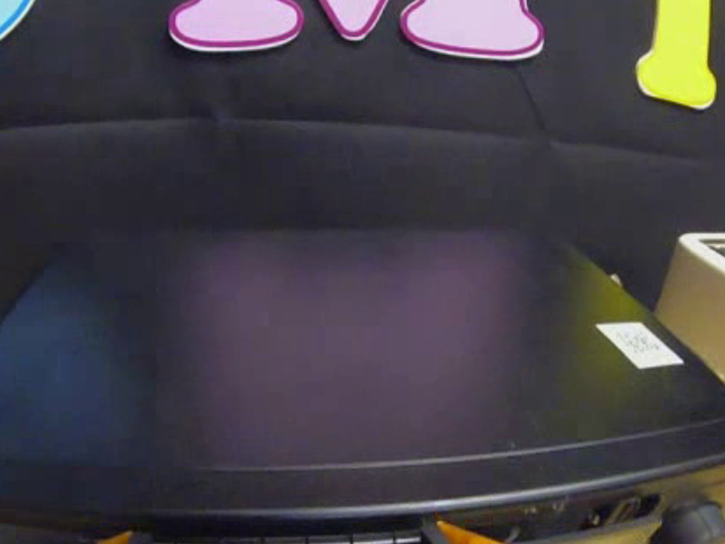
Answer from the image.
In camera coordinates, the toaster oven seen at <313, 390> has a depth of 20 centimetres.
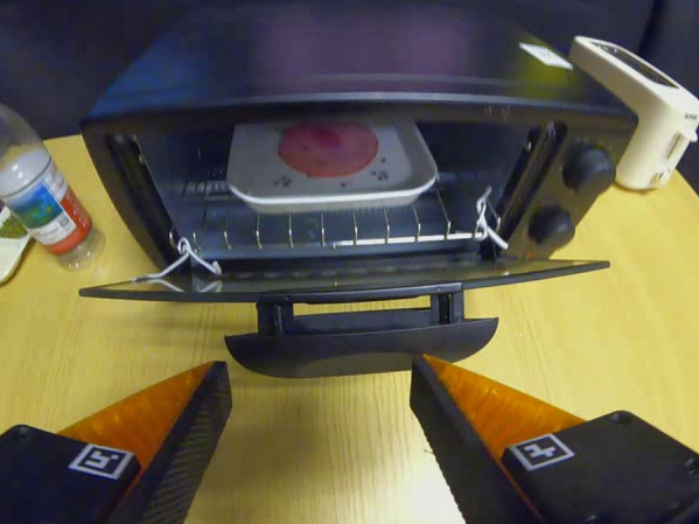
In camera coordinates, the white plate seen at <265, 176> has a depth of 30 centimetres.
